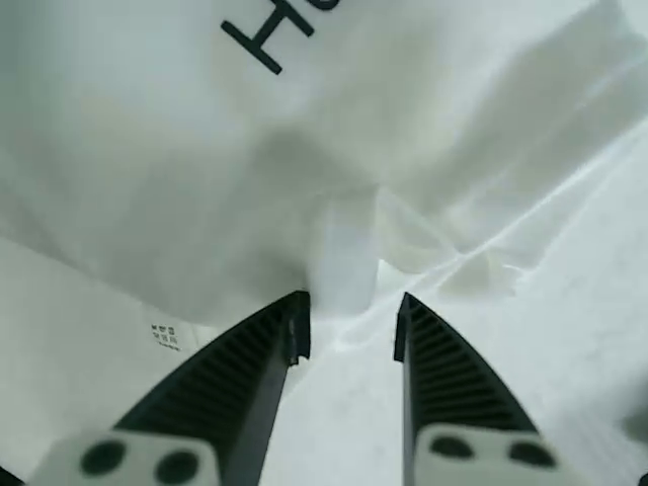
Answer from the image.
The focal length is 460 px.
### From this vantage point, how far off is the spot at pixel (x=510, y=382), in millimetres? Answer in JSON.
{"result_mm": 190}

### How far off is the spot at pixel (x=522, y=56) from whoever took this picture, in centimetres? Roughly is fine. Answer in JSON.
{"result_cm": 13}

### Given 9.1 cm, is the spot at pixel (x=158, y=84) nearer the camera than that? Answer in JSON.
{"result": false}

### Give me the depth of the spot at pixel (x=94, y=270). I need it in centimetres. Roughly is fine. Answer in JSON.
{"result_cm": 17}

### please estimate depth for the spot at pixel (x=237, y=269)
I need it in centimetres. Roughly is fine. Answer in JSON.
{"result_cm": 16}

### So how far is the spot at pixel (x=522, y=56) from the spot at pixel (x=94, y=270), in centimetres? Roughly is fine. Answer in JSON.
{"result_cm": 16}

